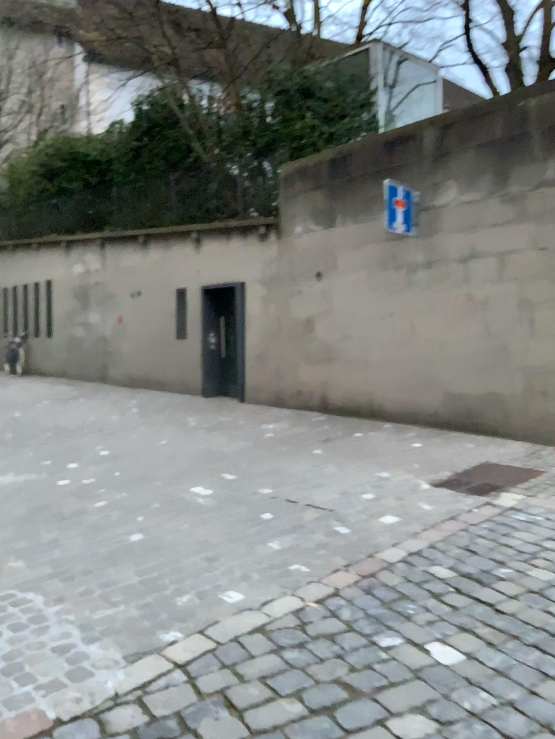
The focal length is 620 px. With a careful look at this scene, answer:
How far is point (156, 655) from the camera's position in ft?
7.87

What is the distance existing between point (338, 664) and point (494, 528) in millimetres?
1741

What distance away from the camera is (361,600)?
2842 mm

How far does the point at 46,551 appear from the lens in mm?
3512

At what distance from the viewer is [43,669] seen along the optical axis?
91.3 inches

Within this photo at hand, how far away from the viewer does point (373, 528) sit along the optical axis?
12.3 ft

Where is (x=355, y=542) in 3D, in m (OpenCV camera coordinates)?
(0.45, 1.04, 3.52)

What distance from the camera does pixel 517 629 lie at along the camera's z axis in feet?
8.30

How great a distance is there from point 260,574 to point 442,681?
3.73 ft

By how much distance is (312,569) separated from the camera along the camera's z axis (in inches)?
125

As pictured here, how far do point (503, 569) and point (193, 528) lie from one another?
70.6 inches

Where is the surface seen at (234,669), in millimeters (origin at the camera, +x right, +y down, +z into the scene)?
(-157, 1149, 2289)

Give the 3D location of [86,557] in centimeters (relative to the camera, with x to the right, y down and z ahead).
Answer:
(-105, 108, 340)

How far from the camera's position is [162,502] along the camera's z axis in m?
4.36

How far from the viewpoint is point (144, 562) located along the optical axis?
10.8ft
